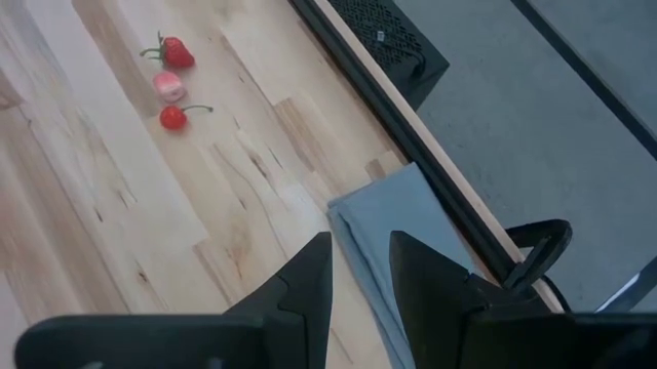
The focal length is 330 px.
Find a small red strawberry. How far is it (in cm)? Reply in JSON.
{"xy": [175, 55], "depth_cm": 36.6}
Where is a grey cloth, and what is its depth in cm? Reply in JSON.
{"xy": [393, 205], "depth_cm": 34.8}
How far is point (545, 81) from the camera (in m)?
1.494
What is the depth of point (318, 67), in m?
0.406
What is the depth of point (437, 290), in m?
0.069
